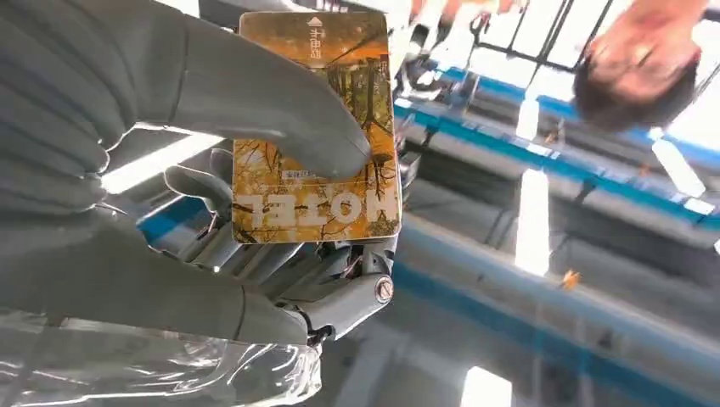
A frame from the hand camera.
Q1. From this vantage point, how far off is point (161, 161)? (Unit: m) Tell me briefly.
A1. The camera is 2.72 meters from point (161, 161).

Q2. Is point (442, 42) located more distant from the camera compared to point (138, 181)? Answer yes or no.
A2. no

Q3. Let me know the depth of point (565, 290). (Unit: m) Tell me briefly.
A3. Estimated at 2.31 meters.

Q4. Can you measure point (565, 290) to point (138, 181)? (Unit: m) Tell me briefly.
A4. Close to 2.94 meters.

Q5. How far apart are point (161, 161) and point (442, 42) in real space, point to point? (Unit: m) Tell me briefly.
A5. Somewhere around 2.15 meters.

